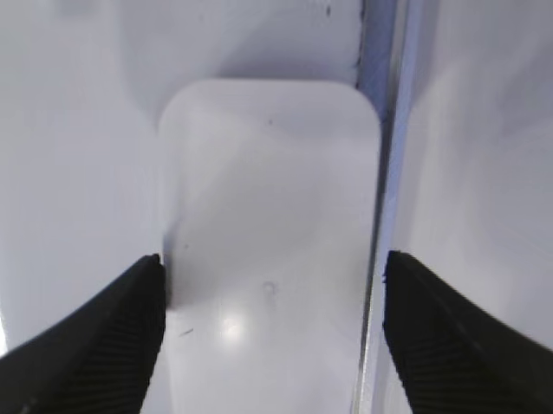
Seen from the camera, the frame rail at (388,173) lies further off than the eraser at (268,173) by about 0.041 m.
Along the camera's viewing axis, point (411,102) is 0.155 m out.
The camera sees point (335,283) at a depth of 0.134 m.
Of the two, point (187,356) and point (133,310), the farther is point (187,356).
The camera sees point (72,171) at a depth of 0.152 m.
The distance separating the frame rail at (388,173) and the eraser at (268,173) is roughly 0.061 m.
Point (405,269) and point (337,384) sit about 0.062 m from each other.
